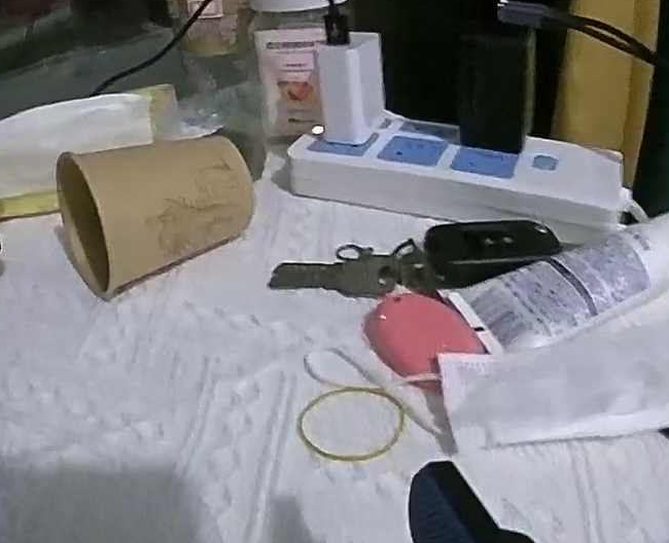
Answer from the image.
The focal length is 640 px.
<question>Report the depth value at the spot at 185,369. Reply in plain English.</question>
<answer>It's roughly 25.9 centimetres from the lens.</answer>
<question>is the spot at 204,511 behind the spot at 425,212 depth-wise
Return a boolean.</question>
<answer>False</answer>
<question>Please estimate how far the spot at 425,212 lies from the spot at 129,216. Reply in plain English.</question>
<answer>Just about 16.0 centimetres.</answer>
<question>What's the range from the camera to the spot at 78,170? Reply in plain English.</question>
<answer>Estimated at 28.8 centimetres.</answer>
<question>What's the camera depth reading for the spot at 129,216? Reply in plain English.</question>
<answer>About 27.3 centimetres from the camera.</answer>
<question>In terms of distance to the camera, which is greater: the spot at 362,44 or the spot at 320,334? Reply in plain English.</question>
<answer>The spot at 362,44 is the more distant one.</answer>
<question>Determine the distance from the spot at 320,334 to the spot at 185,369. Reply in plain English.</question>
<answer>About 6.0 centimetres.</answer>
